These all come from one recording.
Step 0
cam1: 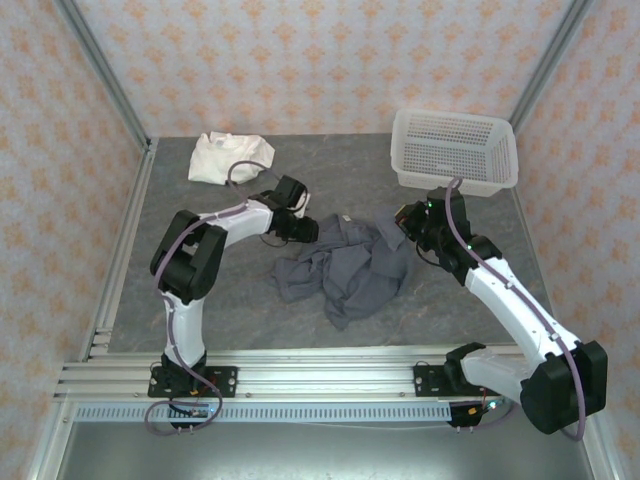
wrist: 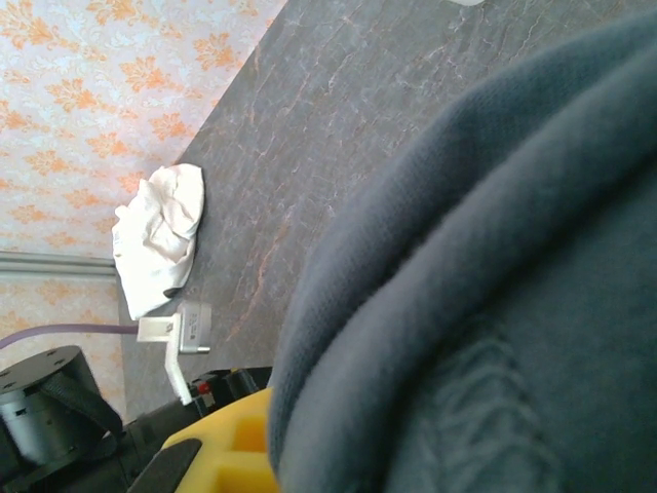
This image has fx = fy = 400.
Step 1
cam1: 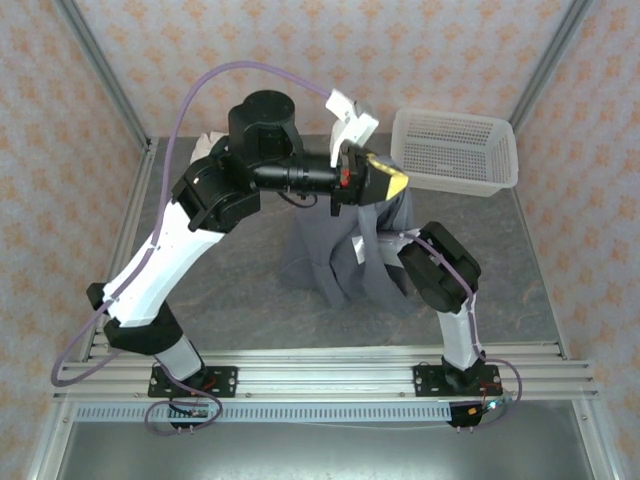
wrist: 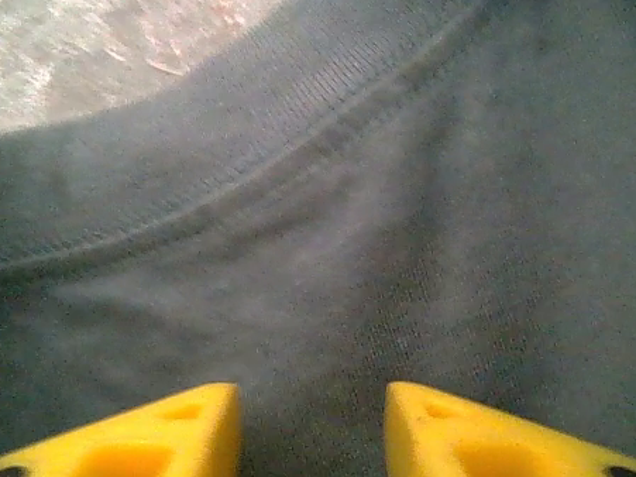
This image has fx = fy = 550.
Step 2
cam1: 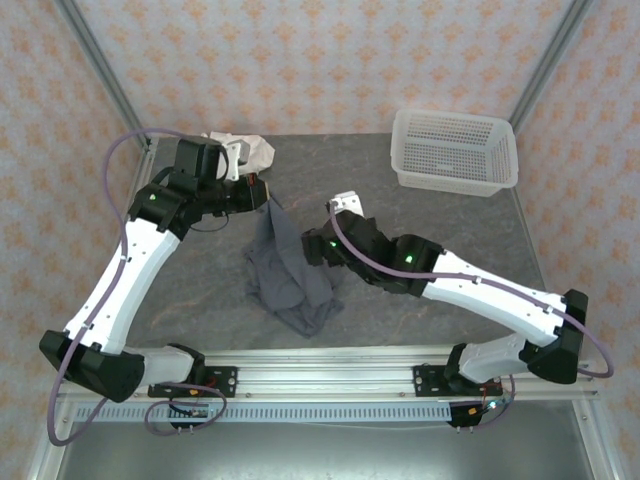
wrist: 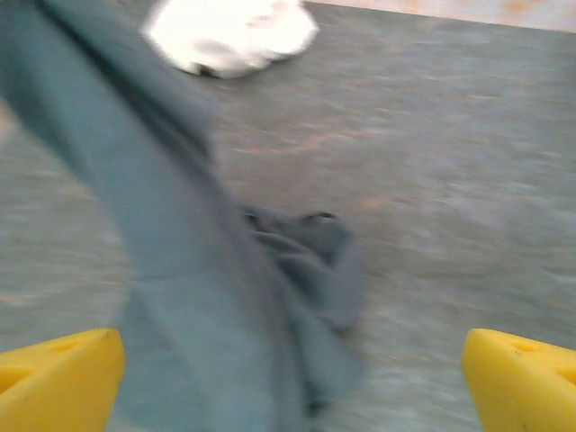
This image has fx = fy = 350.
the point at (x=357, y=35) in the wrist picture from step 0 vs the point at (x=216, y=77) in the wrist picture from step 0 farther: The point at (x=216, y=77) in the wrist picture from step 0
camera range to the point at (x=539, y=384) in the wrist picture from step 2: 0.066 m
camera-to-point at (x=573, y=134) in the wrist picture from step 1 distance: 0.097 m
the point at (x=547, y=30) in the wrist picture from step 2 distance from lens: 0.493 m
